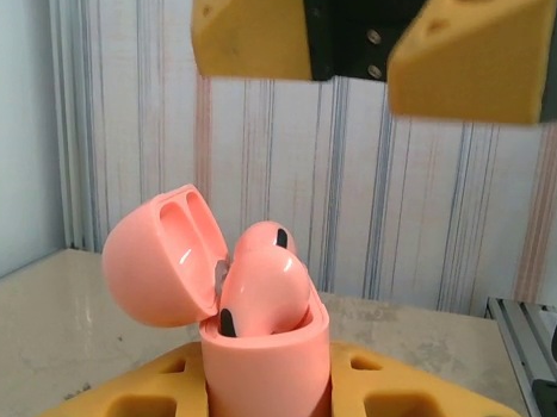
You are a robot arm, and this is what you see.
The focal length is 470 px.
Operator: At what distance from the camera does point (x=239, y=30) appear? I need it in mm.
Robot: 157 millimeters
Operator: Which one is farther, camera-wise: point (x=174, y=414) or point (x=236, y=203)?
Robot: Point (x=236, y=203)
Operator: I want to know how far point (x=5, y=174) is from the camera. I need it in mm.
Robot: 776 millimeters
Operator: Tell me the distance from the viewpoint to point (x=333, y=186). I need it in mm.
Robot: 741 millimeters
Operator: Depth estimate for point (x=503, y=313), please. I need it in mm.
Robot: 672 millimeters
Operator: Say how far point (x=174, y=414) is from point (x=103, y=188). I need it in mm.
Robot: 842 millimeters
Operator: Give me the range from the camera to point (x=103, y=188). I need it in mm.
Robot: 849 millimeters
